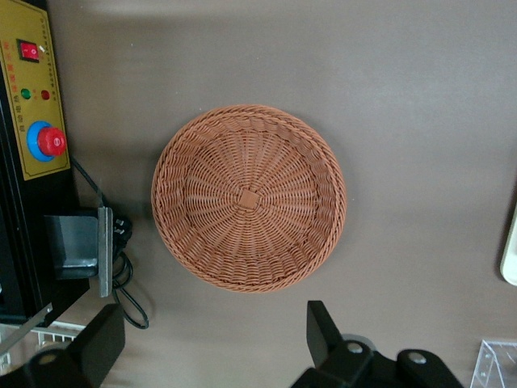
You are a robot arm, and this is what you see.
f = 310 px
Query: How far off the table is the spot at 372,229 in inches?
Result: Its height is 0.0 in.
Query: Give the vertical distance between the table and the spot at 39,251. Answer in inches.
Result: It's 4.2 in up.
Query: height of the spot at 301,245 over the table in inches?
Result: Its height is 1.0 in.
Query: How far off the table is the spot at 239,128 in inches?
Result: Its height is 0.8 in.
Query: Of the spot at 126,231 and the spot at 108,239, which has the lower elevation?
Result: It's the spot at 126,231.
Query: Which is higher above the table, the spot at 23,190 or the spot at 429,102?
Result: The spot at 23,190 is higher.
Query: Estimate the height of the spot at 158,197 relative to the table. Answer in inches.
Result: It's 2.1 in up.
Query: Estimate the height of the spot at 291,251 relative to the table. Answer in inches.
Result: Its height is 0.9 in.
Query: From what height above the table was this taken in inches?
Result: It's 19.6 in up.
